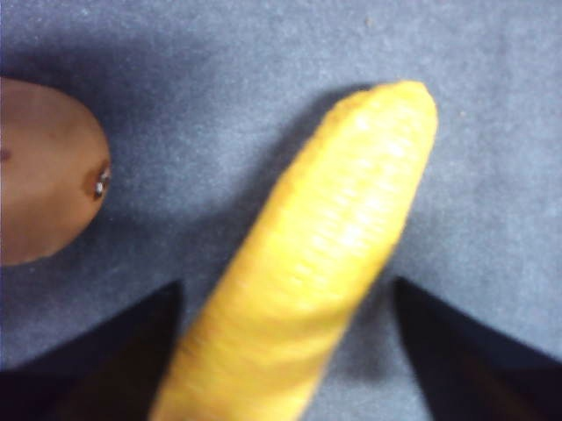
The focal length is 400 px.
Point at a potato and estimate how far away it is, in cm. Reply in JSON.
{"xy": [43, 172], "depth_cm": 10.4}
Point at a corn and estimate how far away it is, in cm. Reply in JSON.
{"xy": [335, 245], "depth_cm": 10.5}
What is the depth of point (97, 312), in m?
0.154
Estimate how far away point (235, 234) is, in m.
0.144
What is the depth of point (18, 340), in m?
0.160
